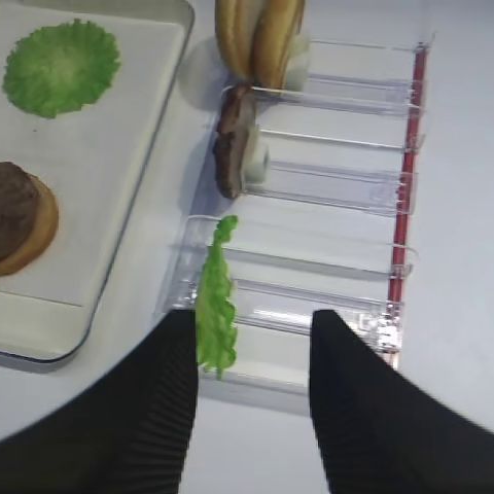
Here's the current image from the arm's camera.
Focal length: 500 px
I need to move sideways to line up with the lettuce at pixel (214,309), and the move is 2.6cm to the left.
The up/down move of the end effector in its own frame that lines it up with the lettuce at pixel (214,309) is 9.7cm down.
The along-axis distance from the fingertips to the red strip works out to 24.8cm.
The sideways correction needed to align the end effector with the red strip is 11.1cm to the right.
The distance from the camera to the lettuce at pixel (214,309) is 32.2cm.
